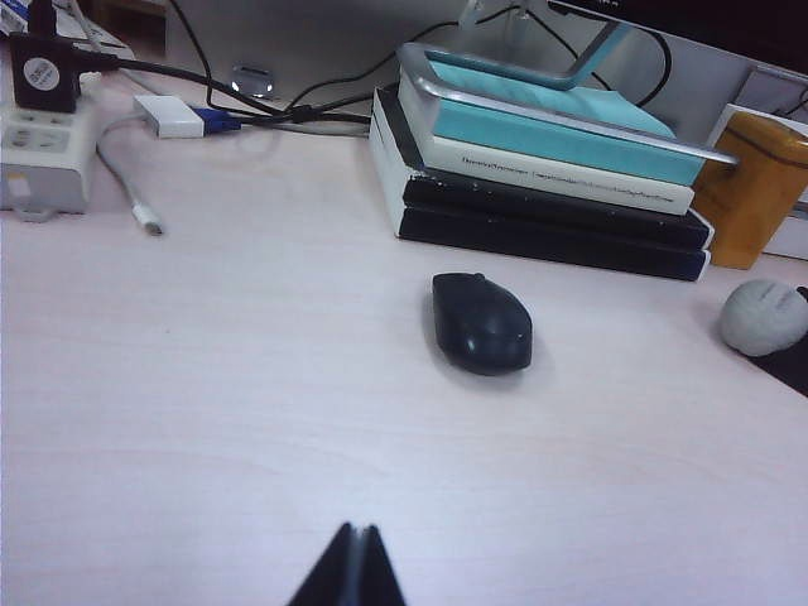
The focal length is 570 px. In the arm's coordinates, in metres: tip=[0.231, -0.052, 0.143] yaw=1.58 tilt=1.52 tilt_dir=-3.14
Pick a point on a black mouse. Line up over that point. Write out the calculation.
Black mouse: pixel (480, 322)
Going straight down, the gripper lands: below the picture
Gap right in the picture ≈ 0.067 m
Gap up in the picture ≈ 0.220 m
Picture right, in the arm's axes = (cos(yaw), sin(yaw)) = (cos(1.58), sin(1.58)) = (-0.009, 1.000)
Picture up, in the arm's axes = (-sin(yaw), cos(yaw)) = (-1.000, -0.009)
Move = gap right × picture right + gap up × picture up = 0.067 × (-0.009, 1.000) + 0.220 × (-1.000, -0.009) = (-0.221, 0.065) m
Target = tip + move = (0.231, -0.052) + (-0.221, 0.065) = (0.010, 0.013) m
Distance to move = √((-0.221)² + 0.065²) = 0.230 m
Lined up to begin with (within 0.02 m)? 0.230 ≥ 0.02, so no
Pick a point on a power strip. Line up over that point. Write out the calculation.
Power strip: pixel (44, 152)
Going straight down, the gripper lands: below the picture
Gap right in the picture ≈ -0.211 m
Gap up in the picture ≈ 0.286 m
Picture right, in the arm's axes = (cos(yaw), sin(yaw)) = (cos(1.58), sin(1.58)) = (-0.009, 1.000)
Picture up, in the arm's axes = (-sin(yaw), cos(yaw)) = (-1.000, -0.009)
Move = gap right × picture right + gap up × picture up = -0.211 × (-0.009, 1.000) + 0.286 × (-1.000, -0.009) = (-0.284, -0.214) m
Target = tip + move = (0.231, -0.052) + (-0.284, -0.214) = (-0.053, -0.266) m
Distance to move = √((-0.284)² + (-0.214)²) = 0.356 m
Lined up to begin with (within 0.02 m)? 0.356 ≥ 0.02, so no
